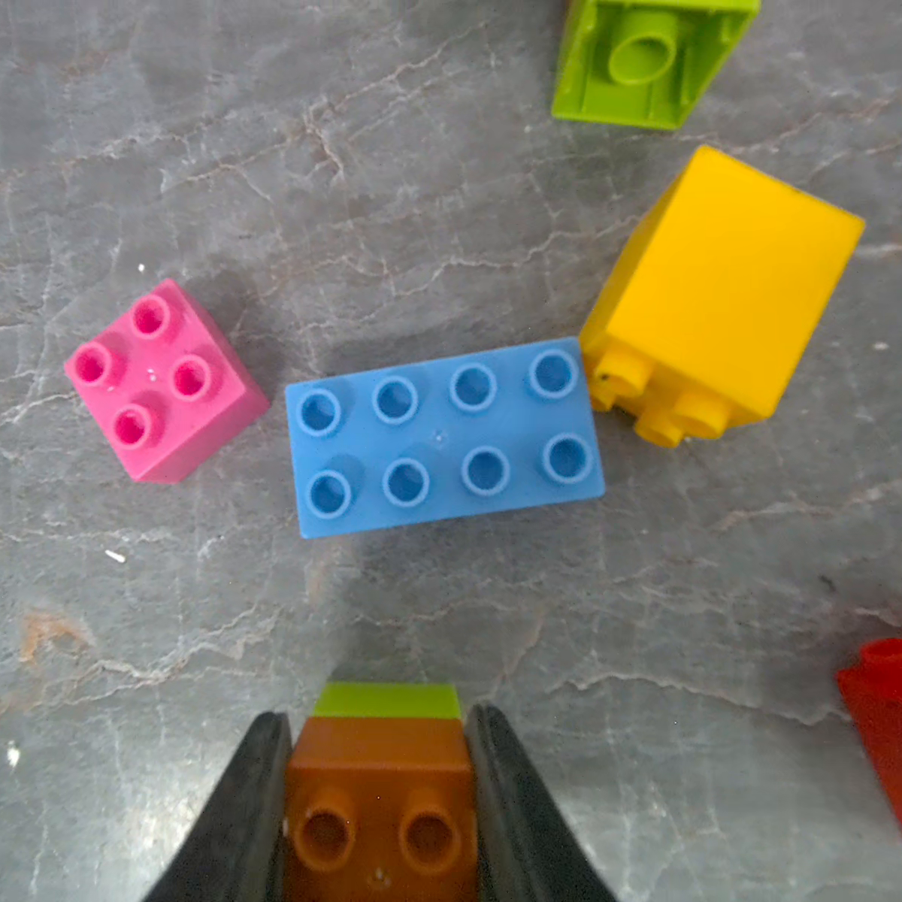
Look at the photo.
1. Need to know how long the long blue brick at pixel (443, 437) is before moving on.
6.4 centimetres
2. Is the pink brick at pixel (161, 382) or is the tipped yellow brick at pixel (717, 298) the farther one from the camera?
the pink brick
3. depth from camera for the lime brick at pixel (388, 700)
11.0 centimetres
